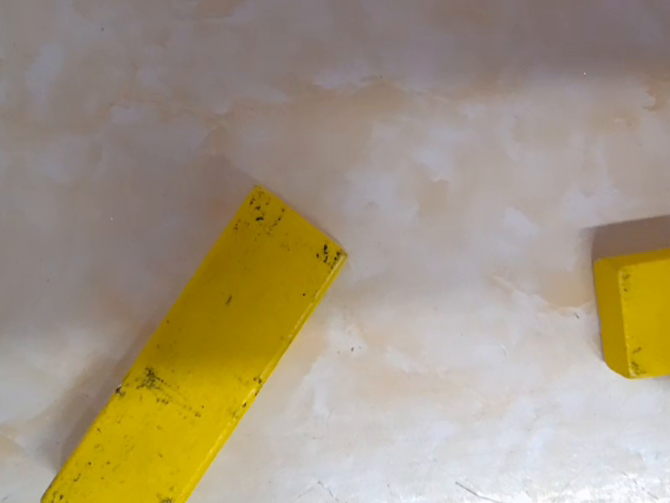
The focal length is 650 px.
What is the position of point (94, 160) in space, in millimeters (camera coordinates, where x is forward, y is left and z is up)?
(172, 63, 23)

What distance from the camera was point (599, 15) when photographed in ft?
0.586

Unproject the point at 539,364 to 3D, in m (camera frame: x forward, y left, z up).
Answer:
(0.186, -0.059, -0.029)

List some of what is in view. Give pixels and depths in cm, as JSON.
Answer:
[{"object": "flat scuffed bar", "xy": [198, 361], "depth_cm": 16.4}]

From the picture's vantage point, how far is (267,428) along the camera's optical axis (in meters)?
0.182

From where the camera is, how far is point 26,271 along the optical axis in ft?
0.568

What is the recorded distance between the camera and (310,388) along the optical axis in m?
0.182

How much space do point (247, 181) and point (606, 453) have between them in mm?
125

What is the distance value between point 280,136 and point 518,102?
6.7 cm

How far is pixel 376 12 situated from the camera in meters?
0.174

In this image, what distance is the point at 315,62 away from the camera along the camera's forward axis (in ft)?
0.569

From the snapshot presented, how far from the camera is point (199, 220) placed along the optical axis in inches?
6.89

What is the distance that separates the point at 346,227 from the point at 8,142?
9.1 centimetres

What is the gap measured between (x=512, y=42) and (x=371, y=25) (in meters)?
0.040

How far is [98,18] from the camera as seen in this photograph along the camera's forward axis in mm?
168
